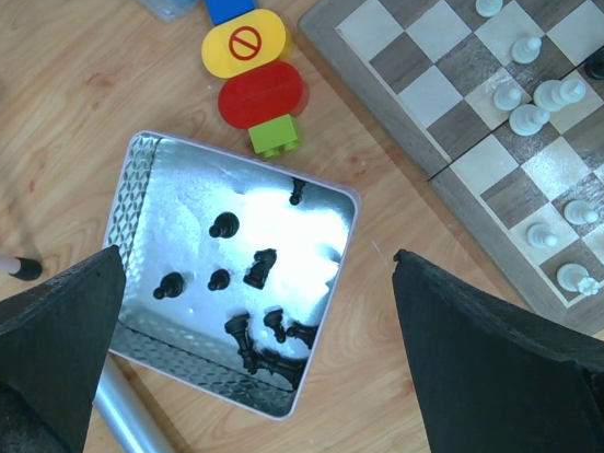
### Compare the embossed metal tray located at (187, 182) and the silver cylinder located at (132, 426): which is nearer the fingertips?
embossed metal tray

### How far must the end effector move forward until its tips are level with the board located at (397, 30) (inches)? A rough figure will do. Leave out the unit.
8

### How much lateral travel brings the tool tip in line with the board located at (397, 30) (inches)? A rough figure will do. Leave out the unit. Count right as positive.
+4

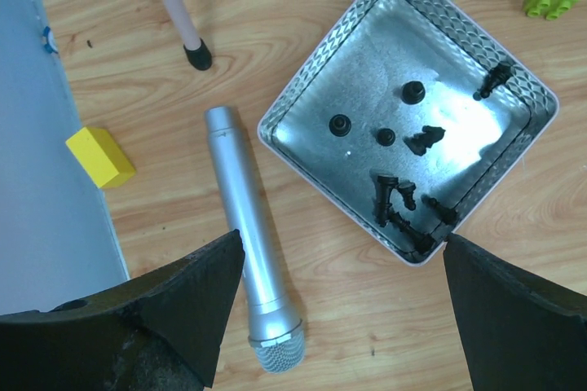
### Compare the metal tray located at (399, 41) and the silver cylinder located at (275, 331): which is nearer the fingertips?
silver cylinder

